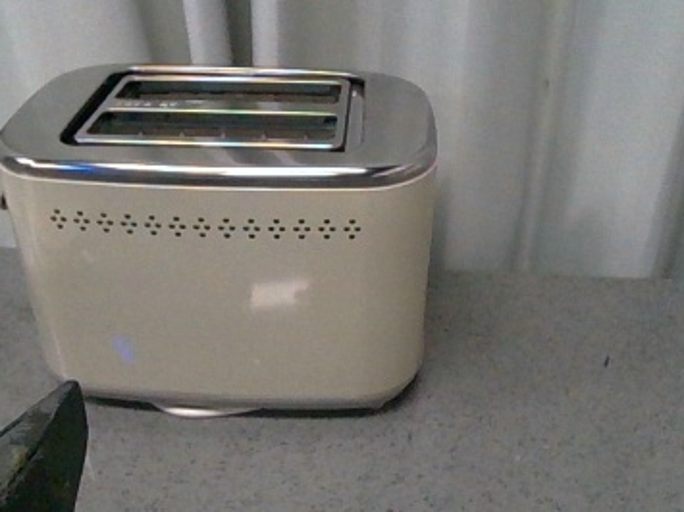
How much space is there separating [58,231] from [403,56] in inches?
11.96

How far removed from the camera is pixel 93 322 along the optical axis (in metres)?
0.454

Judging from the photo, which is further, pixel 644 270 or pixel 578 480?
pixel 644 270

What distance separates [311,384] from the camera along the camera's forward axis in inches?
18.52

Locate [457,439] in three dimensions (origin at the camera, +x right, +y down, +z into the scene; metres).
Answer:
(0.071, 0.114, 0.482)

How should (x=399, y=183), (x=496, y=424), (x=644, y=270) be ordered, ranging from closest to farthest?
(x=399, y=183) → (x=496, y=424) → (x=644, y=270)

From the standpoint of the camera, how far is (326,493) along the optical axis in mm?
445

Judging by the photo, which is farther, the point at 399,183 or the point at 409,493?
the point at 409,493

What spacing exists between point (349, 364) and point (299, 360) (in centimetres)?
3.0

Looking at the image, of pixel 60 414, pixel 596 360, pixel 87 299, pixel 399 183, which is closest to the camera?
pixel 60 414

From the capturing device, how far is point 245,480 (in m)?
0.452

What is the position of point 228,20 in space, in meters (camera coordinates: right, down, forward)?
(-0.087, -0.182, 0.582)

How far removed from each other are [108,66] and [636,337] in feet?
1.396

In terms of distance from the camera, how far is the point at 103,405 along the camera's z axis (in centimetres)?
50.4

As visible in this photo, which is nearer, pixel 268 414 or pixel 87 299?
pixel 87 299

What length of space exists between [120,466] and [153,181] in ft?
0.590

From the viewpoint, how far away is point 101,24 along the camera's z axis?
55.1cm

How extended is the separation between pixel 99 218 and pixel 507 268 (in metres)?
0.397

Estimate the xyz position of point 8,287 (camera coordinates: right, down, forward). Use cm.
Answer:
(-27.1, 2.6, 61.7)

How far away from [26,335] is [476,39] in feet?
1.305

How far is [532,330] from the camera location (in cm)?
57.9

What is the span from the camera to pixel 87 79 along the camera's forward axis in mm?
494

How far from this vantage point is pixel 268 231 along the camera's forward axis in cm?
40.9
